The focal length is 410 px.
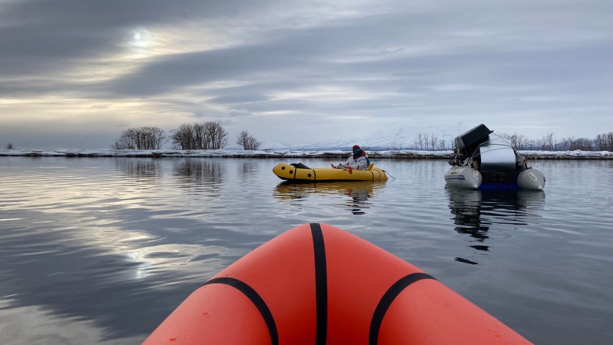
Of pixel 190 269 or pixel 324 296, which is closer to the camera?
pixel 324 296

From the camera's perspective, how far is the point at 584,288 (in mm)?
4203

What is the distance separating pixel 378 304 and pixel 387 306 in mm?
59

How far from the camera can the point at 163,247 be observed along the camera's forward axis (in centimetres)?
586

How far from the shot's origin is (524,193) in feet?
44.9

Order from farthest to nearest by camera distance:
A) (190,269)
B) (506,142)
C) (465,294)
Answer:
(506,142) > (190,269) > (465,294)

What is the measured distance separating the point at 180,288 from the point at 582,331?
3.55m

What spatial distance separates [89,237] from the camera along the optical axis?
257 inches

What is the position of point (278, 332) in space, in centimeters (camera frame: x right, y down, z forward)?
(-16, 91, 233)

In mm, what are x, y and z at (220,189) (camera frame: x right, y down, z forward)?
(-3098, 600, 14789)

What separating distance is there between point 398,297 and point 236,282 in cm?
93

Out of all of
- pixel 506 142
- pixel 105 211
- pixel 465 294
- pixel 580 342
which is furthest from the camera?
pixel 506 142

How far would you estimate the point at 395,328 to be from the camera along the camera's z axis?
224cm

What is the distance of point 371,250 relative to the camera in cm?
261

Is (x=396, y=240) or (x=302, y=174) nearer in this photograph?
(x=396, y=240)

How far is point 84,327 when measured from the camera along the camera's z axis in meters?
3.26

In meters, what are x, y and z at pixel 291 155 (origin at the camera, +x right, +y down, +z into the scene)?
(-2.88, -3.16, 77.88)

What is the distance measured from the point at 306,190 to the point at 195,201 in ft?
14.2

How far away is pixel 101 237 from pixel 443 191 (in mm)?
11230

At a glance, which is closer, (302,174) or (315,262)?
(315,262)

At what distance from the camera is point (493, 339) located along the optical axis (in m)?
1.90

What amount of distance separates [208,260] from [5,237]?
12.2 ft

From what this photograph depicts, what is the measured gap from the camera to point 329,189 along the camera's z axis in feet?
48.4
